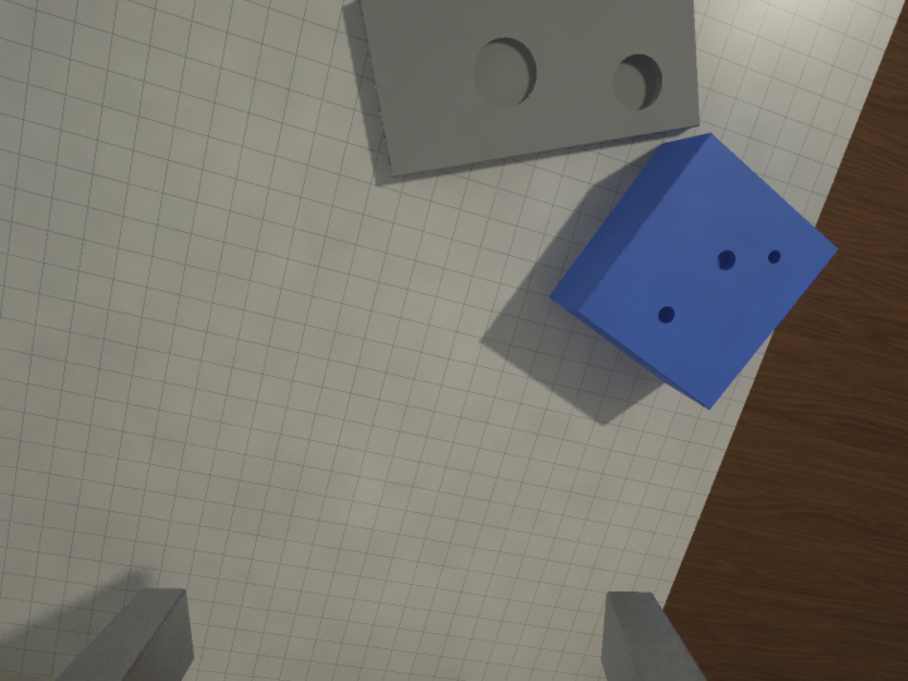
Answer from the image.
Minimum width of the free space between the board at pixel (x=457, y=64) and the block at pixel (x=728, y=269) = 0.2 in
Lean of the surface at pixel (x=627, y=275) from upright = 90 deg
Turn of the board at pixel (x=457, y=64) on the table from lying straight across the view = 9 deg
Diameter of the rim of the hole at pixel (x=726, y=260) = 0.3 in
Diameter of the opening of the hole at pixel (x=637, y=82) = 0.9 in
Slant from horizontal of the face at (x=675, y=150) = 90 deg
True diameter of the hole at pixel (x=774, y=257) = 0.2 in
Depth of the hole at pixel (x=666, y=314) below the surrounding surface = 0.2 in
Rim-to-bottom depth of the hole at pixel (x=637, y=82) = 0.2 in
